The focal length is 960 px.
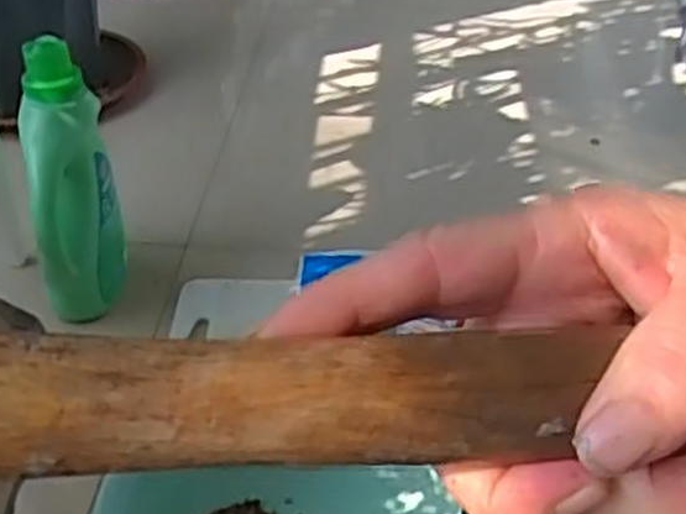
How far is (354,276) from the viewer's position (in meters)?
0.201

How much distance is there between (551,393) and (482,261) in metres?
0.031

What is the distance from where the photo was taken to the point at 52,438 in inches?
7.02

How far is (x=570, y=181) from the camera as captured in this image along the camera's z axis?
1.389 meters

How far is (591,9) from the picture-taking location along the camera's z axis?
187.2cm

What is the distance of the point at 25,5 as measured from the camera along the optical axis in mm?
1464

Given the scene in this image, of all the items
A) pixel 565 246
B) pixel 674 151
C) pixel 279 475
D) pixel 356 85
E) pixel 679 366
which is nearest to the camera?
pixel 679 366

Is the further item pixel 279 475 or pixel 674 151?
pixel 674 151

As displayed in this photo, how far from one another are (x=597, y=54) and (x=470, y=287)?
5.341 ft

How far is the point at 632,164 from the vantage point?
4.662 feet

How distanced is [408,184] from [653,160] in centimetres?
38.0

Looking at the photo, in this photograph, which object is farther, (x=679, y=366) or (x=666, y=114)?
(x=666, y=114)

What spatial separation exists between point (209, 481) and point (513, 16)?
49.47 inches

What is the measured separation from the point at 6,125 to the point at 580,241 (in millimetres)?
1346

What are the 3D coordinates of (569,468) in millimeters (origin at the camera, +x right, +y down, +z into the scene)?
(47, 44, 202)

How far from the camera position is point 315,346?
0.624 ft

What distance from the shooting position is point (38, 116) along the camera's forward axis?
3.368 feet

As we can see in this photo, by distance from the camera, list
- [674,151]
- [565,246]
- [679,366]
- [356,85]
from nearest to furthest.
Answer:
[679,366]
[565,246]
[674,151]
[356,85]

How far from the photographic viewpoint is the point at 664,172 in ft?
4.579

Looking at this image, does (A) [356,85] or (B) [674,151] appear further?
(A) [356,85]

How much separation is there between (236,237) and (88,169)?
253 millimetres

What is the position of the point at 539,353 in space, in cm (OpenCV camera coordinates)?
(4.0, 2.0, 19.6)

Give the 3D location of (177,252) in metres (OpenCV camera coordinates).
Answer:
(-0.217, -0.006, 1.257)
